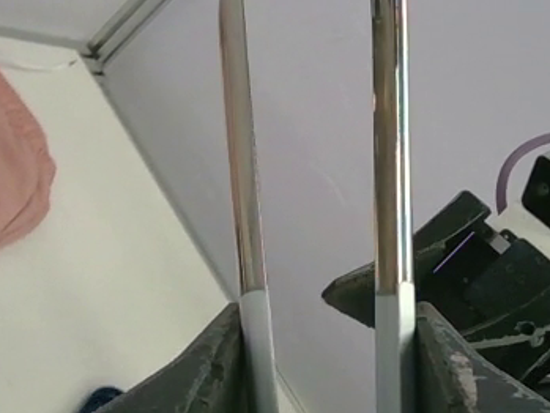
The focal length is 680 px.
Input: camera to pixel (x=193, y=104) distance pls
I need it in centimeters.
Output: 94.4 cm.
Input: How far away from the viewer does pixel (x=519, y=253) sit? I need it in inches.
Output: 15.1 in.
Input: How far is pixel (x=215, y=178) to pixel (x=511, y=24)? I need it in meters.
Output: 0.427 m.
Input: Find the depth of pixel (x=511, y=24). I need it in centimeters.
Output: 74.5 cm.
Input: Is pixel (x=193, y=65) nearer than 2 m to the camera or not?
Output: Yep.
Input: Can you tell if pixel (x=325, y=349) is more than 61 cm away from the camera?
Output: Yep.
